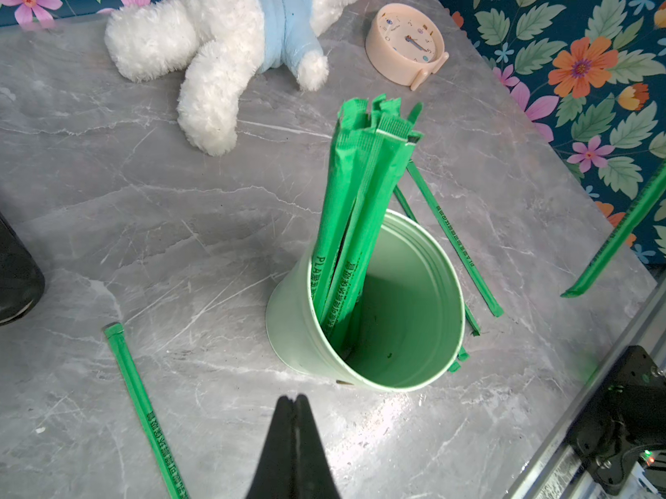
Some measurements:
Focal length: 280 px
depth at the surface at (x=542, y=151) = 55.8cm
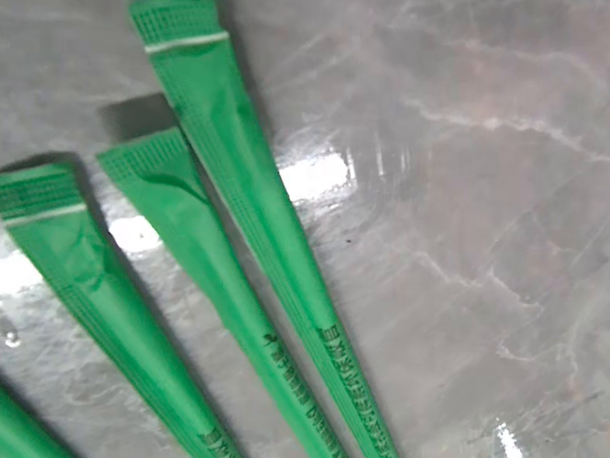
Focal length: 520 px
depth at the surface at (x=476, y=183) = 12.8cm
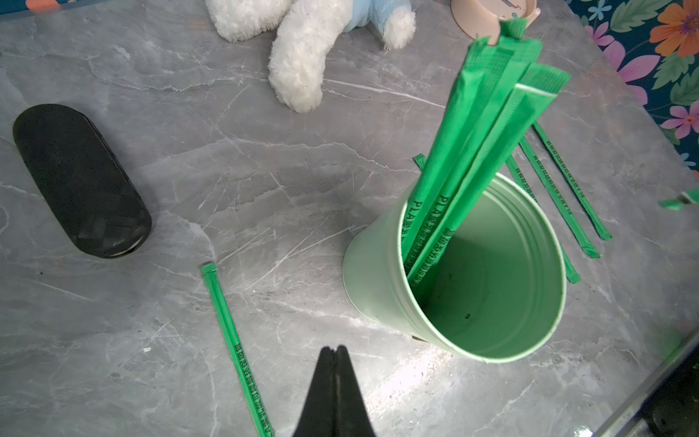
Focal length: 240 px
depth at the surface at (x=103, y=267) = 24.1cm
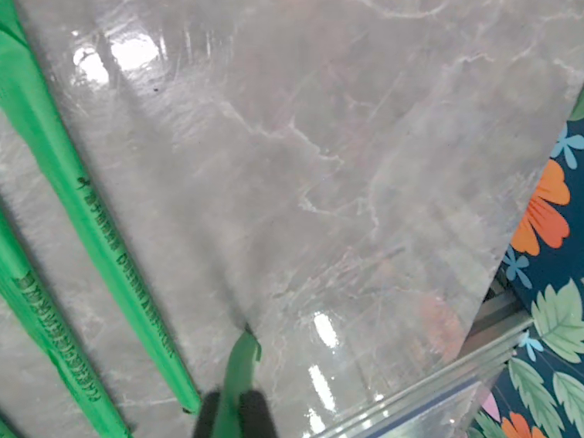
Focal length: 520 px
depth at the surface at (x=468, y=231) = 28.9cm
